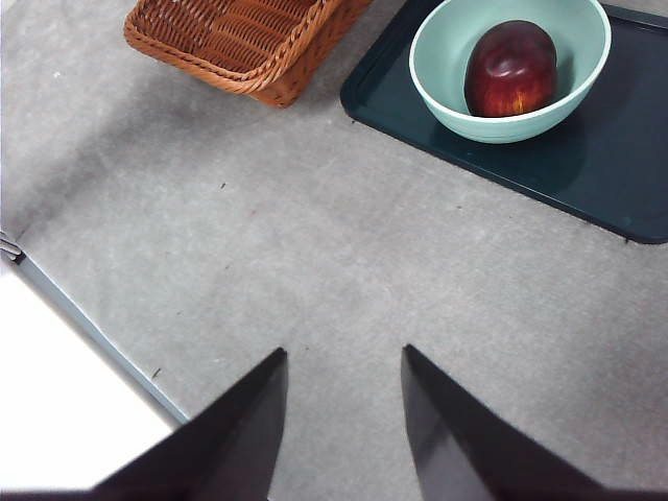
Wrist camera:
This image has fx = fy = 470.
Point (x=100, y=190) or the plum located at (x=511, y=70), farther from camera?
Farther: point (x=100, y=190)
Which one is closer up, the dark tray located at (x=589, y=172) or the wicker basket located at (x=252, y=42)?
The dark tray is closer to the camera.
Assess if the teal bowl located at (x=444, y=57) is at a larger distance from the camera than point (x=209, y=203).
No
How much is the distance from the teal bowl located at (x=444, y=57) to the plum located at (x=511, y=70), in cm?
It's about 6.8 cm.
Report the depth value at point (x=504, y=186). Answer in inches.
Approximately 12.8 in.
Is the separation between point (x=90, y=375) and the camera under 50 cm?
Yes
